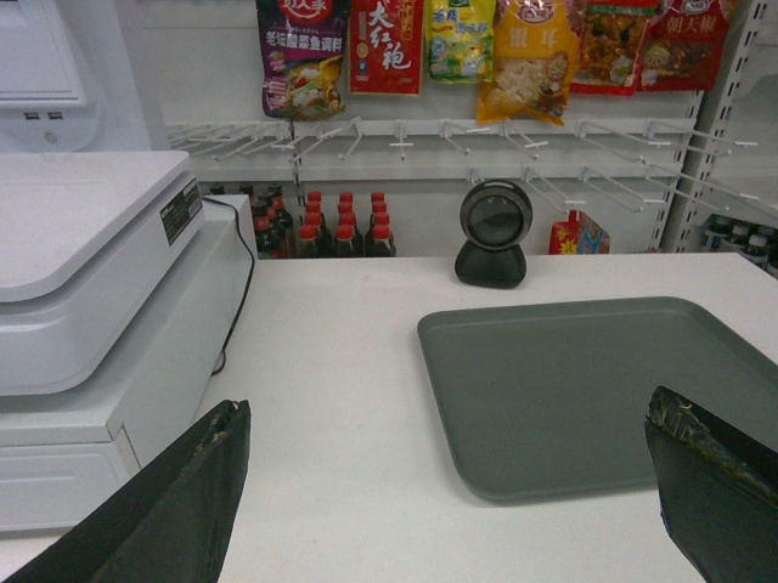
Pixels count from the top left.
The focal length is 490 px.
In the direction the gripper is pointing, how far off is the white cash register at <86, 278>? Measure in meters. about 0.192 m
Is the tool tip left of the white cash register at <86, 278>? no
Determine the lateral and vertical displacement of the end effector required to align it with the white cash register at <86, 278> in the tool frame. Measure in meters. 0.200 m to the left, then 0.070 m down
